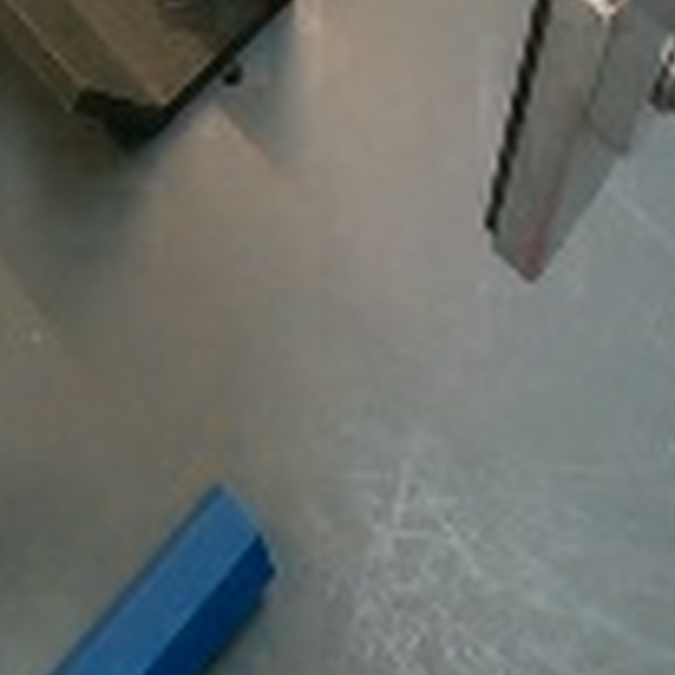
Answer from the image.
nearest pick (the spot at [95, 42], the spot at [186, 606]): the spot at [186, 606]
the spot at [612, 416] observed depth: 28 centimeters
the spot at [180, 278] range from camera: 28 centimeters
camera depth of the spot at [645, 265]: 30 centimeters
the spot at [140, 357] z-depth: 28 centimeters
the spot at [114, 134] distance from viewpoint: 30 centimeters
